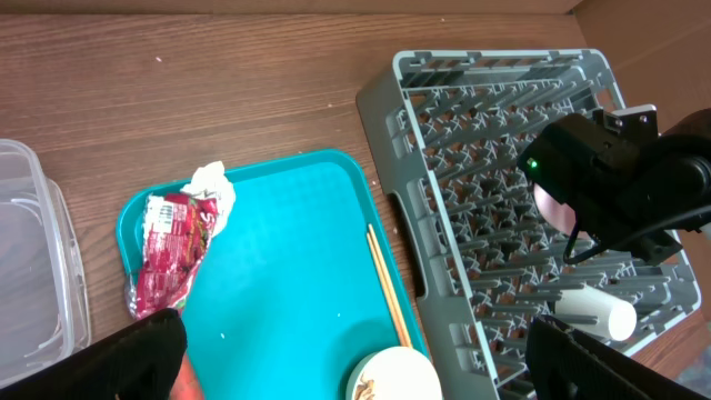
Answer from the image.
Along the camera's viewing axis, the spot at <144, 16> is 45.7 centimetres out.
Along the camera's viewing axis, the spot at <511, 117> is 65.1 centimetres out.
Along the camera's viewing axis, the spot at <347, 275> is 47.9 centimetres out.
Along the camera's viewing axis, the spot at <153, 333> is 8.2 centimetres out.
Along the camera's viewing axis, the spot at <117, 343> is 7.1 centimetres out.
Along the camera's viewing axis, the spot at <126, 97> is 42.5 centimetres out.
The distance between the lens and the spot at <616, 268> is 62.9 centimetres.
